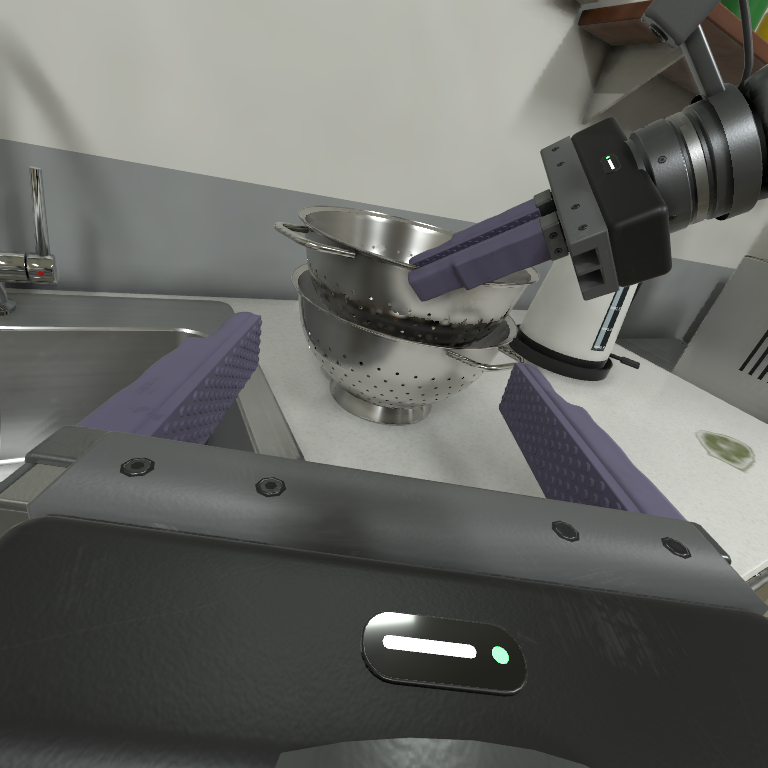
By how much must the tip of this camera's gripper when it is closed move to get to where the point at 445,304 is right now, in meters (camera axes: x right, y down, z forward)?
(0.048, -0.055, 0.150)

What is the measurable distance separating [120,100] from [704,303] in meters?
1.628

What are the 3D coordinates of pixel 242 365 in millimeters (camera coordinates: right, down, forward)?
(-53, -7, 156)

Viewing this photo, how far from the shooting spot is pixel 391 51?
0.580 metres

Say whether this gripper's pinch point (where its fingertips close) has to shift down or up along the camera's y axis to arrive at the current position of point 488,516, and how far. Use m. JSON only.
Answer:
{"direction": "down", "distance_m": 0.031}

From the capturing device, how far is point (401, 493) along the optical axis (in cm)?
7.2

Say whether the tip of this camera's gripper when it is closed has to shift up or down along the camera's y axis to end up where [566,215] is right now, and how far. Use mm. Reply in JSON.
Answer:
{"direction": "up", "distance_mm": 88}

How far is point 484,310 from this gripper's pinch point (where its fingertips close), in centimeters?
19.5

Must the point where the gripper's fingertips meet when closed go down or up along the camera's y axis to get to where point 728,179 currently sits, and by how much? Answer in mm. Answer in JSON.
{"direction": "up", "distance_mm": 97}

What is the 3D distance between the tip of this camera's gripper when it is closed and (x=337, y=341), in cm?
19.1

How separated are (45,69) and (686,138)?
23.58 inches

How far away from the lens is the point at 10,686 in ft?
0.121

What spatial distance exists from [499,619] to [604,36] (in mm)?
949

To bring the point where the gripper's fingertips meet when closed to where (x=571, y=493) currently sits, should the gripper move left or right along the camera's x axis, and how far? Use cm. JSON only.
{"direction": "right", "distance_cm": 5.5}

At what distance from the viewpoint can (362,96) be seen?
59.3cm

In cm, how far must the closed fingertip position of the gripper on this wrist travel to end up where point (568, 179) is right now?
17.9

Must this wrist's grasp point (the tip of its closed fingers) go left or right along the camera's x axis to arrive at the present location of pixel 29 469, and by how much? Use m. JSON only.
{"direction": "left", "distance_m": 0.065}

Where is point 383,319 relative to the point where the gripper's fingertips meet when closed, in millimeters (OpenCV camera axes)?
(-1, -45, 166)

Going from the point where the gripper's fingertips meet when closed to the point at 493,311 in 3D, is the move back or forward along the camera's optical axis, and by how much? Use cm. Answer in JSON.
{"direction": "forward", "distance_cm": 17.6}

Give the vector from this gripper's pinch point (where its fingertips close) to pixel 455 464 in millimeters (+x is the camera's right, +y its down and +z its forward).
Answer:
(70, 89, 232)
